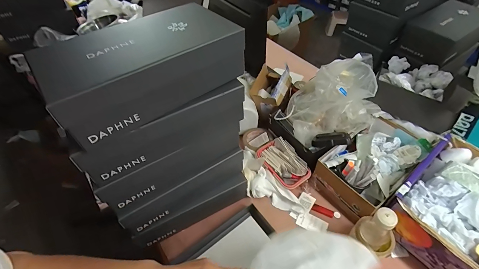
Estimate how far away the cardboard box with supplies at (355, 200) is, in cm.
71.6
